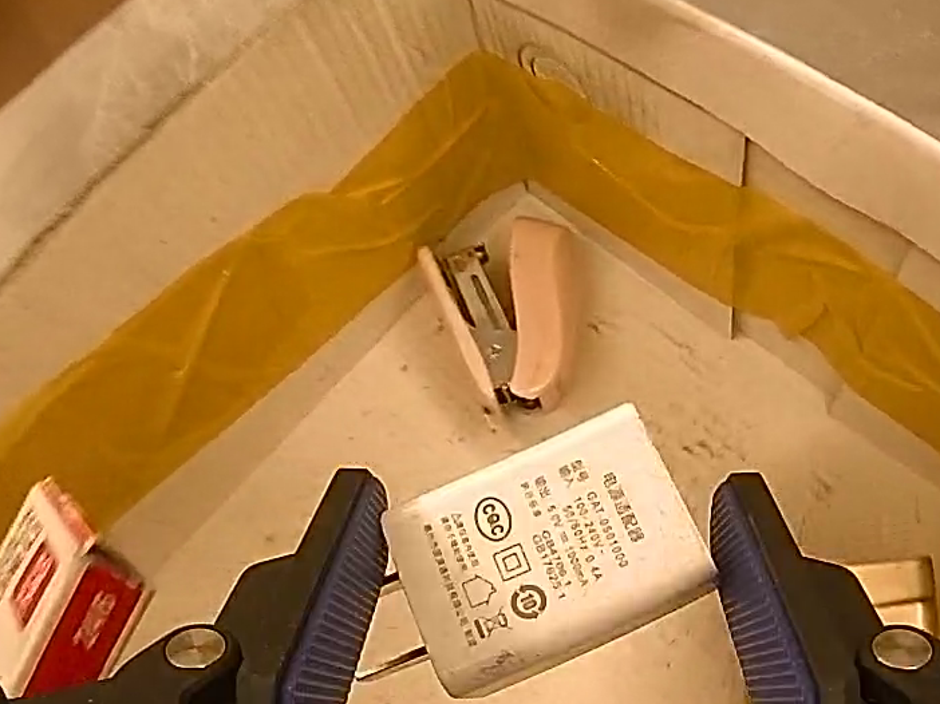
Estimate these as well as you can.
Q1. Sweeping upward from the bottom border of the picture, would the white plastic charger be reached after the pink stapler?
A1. No.

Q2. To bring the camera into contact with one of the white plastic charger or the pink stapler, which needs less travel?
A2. The white plastic charger.

